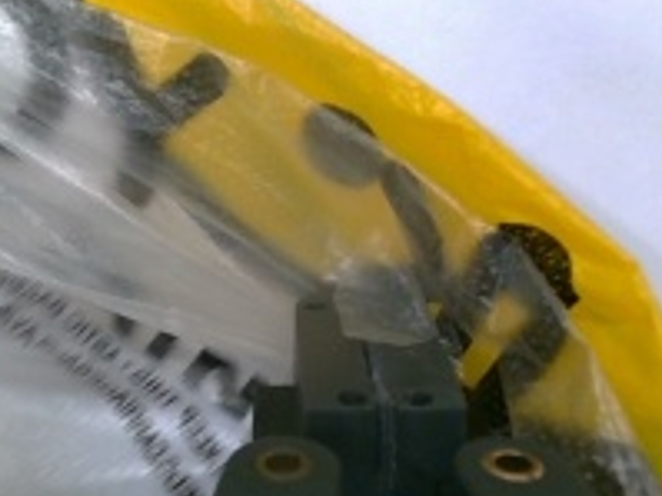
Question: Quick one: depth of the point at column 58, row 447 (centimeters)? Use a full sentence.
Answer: The distance from the camera to the point at column 58, row 447 is 9.5 cm.

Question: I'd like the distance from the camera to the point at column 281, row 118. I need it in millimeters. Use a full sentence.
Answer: The range from the camera to the point at column 281, row 118 is 110 mm.

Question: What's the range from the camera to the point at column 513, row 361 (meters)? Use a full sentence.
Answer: The distance between the lens and the point at column 513, row 361 is 0.090 m.

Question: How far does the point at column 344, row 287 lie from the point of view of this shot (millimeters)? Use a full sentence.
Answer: The z-distance from the camera to the point at column 344, row 287 is 107 mm.

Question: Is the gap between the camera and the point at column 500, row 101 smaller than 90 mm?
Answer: no

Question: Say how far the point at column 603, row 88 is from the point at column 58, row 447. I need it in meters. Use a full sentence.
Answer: The Euclidean distance from the point at column 603, row 88 to the point at column 58, row 447 measures 0.113 m.

